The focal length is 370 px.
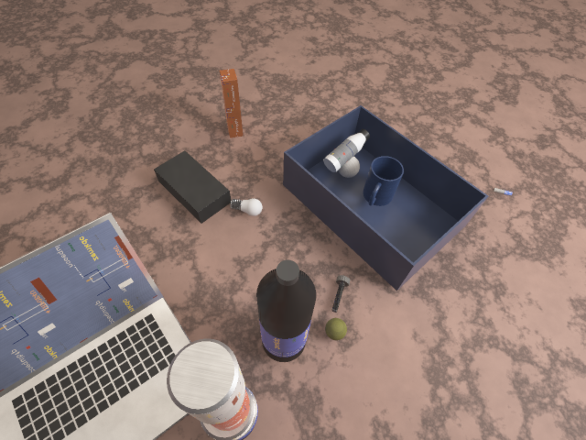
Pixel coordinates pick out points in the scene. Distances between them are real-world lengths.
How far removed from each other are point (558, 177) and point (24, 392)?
1.310 m

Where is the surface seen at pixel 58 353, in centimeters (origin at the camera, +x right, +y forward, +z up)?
(-43.3, 68.8, -24.6)

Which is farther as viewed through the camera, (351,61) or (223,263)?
(351,61)

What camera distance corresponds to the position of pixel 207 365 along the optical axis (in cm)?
39.0

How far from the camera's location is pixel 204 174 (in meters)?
0.906

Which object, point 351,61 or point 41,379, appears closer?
point 41,379

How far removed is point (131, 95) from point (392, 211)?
0.840 m

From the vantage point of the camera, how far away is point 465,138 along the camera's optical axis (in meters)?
1.077

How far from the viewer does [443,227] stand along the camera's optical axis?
900 mm

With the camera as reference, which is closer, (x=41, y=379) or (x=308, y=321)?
(x=308, y=321)

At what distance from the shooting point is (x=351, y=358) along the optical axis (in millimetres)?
726

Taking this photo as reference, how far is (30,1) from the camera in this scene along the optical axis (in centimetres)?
140.1

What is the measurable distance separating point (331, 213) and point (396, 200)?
204 mm

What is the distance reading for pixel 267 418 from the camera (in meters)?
0.664

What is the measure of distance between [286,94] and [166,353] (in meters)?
0.812

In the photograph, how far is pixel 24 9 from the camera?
1.369m

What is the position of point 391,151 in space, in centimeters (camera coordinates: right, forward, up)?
(25.3, 95.9, 17.5)

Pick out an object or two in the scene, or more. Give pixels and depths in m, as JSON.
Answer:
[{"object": "box", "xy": [232, 102], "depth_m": 0.946}, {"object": "bottle", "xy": [346, 150], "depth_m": 0.901}, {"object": "bolt", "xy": [341, 284], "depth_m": 0.790}, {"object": "can", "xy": [206, 381], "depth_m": 0.381}]
